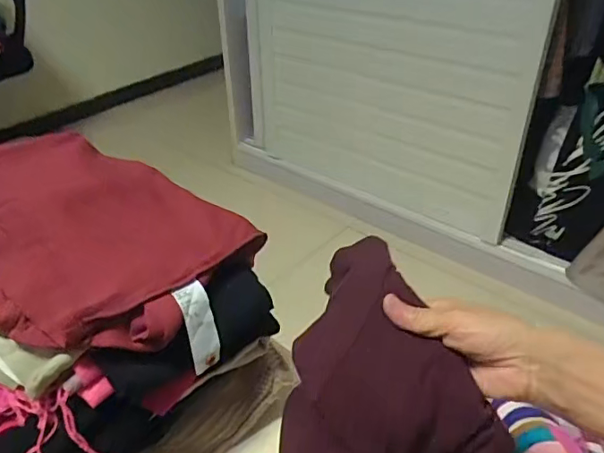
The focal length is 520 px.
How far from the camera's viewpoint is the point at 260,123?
6.669 ft

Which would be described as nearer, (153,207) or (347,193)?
(153,207)

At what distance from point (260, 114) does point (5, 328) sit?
5.428 ft

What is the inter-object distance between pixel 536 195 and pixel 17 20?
1.690 metres

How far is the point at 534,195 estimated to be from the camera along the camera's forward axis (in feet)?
4.635

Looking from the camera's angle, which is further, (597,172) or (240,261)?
(597,172)

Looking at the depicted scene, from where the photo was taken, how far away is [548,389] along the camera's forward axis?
14.30 inches

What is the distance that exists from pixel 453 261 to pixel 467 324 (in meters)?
1.206

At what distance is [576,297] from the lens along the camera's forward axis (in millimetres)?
1404

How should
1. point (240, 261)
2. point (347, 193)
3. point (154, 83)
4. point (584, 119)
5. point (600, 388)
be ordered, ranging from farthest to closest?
point (154, 83)
point (347, 193)
point (584, 119)
point (240, 261)
point (600, 388)

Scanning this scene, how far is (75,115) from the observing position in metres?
2.356

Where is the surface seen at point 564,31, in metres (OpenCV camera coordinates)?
(0.583, -0.434, 1.197)

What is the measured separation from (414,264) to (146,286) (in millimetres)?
1235

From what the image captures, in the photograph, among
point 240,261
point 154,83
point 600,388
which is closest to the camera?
point 600,388

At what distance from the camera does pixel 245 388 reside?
1.760 feet

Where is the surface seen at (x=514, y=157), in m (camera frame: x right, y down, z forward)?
(0.558, -0.183, 1.410)

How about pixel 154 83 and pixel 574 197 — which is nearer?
pixel 574 197

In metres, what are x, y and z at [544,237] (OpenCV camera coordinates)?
(0.638, 0.030, 1.414)

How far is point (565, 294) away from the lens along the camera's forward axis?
1412 millimetres

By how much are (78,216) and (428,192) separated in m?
1.236

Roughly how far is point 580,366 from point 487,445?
86 millimetres

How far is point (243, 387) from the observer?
1.759 feet

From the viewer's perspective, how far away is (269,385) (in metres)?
0.549
